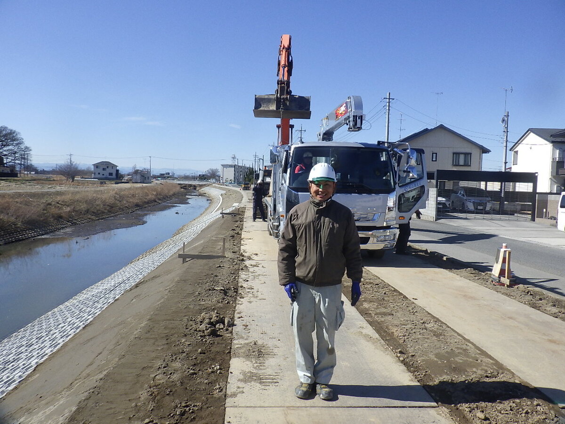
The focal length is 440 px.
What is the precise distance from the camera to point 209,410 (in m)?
3.75

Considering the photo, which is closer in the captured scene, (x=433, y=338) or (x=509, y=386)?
(x=509, y=386)

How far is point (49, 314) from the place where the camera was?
11117mm

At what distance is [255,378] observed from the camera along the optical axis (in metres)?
4.34

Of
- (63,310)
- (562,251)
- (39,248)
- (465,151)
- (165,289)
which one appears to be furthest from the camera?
(465,151)

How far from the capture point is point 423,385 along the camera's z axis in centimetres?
424

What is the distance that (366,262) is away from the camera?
1080 centimetres

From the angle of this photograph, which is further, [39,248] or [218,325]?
[39,248]

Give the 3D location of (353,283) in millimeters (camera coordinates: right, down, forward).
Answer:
(636, 644, 3992)

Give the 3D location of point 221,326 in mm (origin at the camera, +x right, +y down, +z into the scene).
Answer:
(-803, 1498, 5812)

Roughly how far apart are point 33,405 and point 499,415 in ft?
16.4

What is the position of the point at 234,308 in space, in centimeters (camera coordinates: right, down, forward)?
(-73, 147, 680)

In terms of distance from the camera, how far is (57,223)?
29281mm

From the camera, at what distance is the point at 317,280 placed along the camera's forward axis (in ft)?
12.3

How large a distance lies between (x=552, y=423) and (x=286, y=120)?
47.7 ft

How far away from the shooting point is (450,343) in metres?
5.29

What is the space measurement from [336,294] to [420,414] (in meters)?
1.19

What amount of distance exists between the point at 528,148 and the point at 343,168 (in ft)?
136

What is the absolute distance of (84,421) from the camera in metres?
3.75

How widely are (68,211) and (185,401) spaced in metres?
31.8

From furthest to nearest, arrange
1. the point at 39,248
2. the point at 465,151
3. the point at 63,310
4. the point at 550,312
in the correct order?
the point at 465,151 → the point at 39,248 → the point at 63,310 → the point at 550,312

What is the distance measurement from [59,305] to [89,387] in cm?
909

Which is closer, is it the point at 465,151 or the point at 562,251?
the point at 562,251
